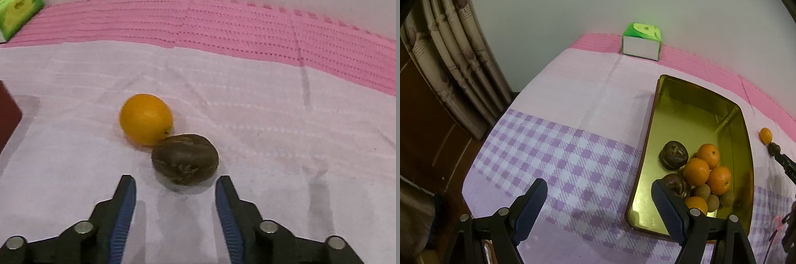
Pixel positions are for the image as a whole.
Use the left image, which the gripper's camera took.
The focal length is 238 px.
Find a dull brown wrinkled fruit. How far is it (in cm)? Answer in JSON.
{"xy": [185, 162], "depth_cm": 13.4}
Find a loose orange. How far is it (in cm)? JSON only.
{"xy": [146, 119], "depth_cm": 15.8}
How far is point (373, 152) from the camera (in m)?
0.15
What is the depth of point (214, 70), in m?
0.23
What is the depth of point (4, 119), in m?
0.18
